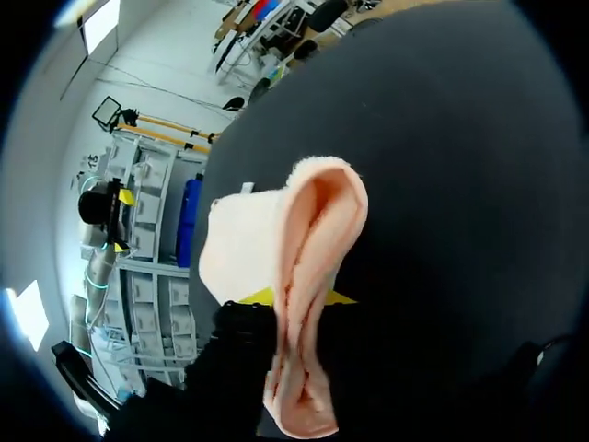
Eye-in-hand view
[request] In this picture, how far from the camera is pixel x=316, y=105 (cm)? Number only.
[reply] 22.9
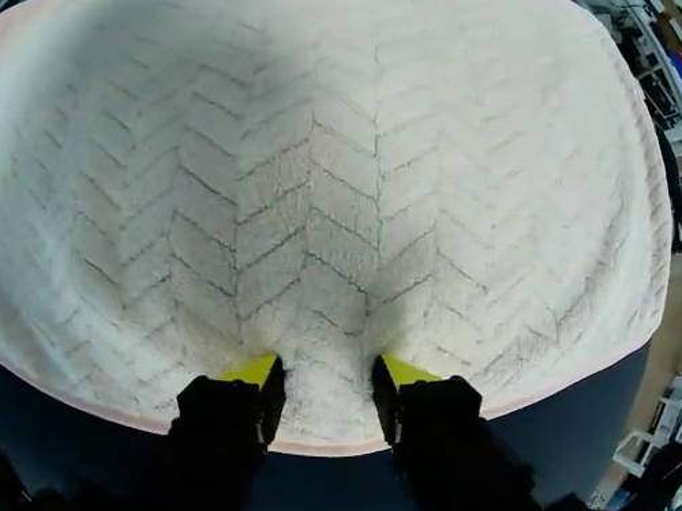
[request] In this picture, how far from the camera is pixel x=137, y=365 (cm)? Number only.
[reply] 9.5
